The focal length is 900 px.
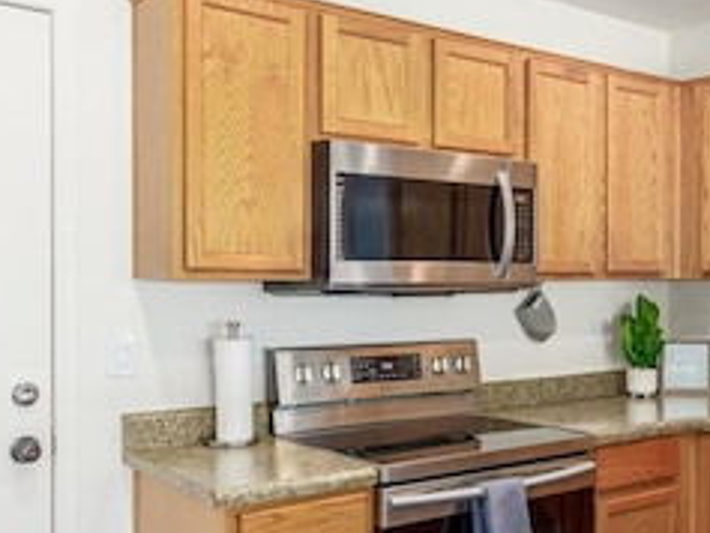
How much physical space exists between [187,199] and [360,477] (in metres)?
0.83

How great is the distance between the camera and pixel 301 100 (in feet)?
8.41

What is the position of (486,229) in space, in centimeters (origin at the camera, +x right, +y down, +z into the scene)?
(43, -12, 283)

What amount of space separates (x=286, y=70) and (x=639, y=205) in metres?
1.54

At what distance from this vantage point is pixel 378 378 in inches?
115

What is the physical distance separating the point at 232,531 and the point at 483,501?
2.20 ft

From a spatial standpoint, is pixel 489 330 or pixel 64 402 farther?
pixel 489 330

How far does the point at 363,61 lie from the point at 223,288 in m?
0.79

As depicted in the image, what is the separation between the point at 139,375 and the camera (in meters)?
2.63

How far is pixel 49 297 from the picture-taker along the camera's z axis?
2.51 m

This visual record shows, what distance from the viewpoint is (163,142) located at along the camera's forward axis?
8.01 ft

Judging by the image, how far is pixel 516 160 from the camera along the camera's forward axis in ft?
9.82

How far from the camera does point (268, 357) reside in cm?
278

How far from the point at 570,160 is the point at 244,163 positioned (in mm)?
1281

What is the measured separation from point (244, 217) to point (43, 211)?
52 cm

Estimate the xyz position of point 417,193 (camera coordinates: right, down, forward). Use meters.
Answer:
(0.20, -0.22, 2.69)

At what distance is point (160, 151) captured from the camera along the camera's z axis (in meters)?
2.47

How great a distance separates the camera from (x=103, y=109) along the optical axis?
2603 millimetres

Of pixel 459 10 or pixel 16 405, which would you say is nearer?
pixel 16 405

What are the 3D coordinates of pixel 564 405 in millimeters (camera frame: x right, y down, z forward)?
(825, 544, 3404)
